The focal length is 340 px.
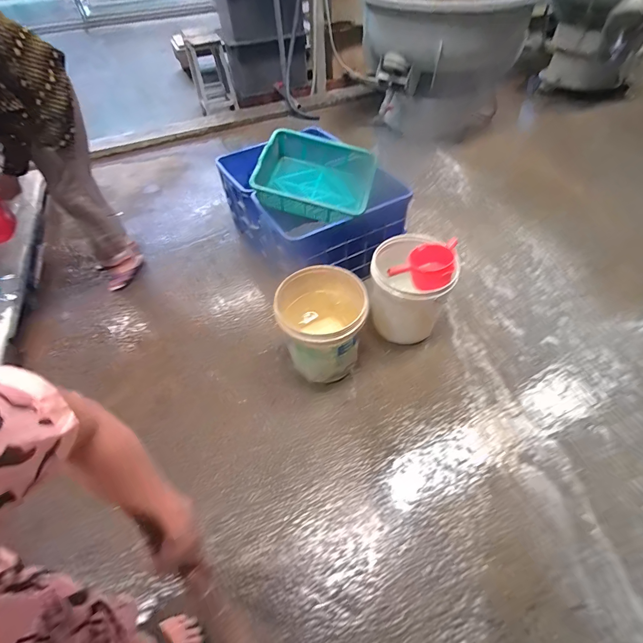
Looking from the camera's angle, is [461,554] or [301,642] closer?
[301,642]

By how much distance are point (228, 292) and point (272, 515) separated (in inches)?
39.01

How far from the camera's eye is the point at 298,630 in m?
0.886

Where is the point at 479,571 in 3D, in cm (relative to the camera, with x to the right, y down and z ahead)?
(43.8, 69.4, 94.5)

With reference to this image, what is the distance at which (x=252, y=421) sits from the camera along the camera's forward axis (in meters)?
1.230

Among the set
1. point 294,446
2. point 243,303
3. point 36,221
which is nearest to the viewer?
point 294,446

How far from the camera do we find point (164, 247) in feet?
6.235

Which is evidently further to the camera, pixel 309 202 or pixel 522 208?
pixel 522 208

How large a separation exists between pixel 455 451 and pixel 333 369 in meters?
0.486

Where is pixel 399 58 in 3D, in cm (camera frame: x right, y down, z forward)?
(50.9, -170.3, 220.8)

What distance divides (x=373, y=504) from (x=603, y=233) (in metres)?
2.108

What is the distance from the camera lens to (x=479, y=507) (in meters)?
1.034

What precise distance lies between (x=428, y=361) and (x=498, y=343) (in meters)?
0.306

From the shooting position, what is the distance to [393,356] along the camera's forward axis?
4.520ft

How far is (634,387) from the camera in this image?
49.49 inches

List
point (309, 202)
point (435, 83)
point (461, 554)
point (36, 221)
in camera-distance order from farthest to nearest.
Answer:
point (435, 83) > point (36, 221) > point (309, 202) > point (461, 554)

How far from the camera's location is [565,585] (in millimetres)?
916

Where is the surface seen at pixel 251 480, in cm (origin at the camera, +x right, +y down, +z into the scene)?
(-22.7, 51.7, 110.7)

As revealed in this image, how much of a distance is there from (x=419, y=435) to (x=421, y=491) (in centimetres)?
18.3

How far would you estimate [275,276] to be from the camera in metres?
1.606

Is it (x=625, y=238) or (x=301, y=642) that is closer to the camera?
(x=301, y=642)

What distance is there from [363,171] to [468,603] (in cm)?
158.3

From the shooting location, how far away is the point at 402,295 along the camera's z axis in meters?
1.194
